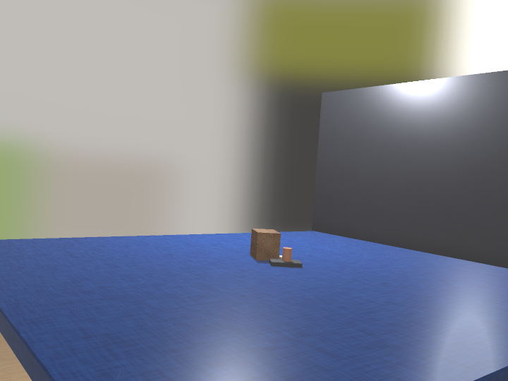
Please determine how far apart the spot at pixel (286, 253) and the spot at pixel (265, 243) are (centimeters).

7.1

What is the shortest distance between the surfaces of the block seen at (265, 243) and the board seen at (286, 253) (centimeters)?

2.6

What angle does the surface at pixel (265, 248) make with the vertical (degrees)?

0

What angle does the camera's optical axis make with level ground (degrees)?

2

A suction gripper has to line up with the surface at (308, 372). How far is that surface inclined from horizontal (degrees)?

0

